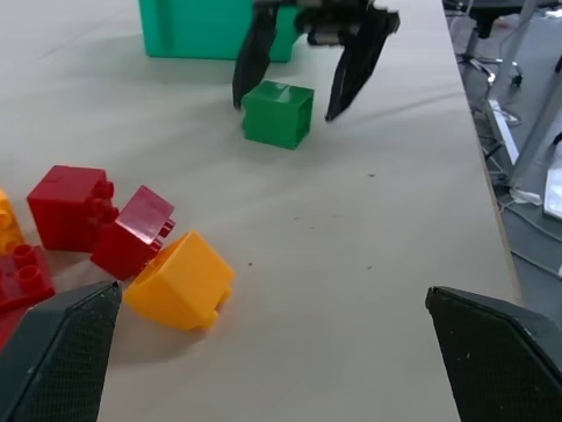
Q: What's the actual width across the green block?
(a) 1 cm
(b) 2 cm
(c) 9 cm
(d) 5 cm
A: d
